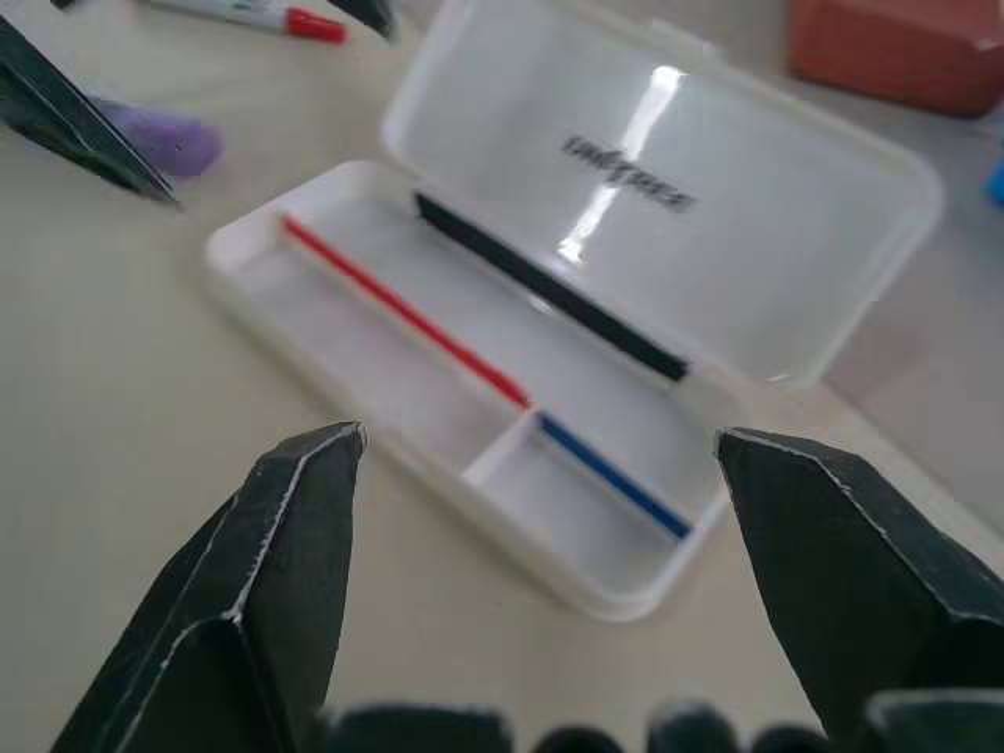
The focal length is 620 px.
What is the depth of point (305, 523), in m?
0.073
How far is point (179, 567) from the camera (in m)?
0.062
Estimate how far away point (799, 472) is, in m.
0.079
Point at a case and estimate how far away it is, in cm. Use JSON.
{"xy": [581, 314], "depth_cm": 22.2}
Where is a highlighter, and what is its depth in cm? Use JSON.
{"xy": [156, 140], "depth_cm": 25.8}
